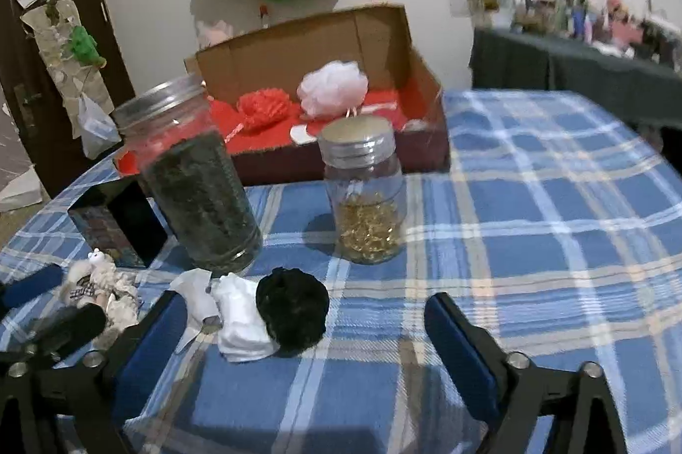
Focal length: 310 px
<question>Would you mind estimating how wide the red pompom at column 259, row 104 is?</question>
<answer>About 2 inches.</answer>
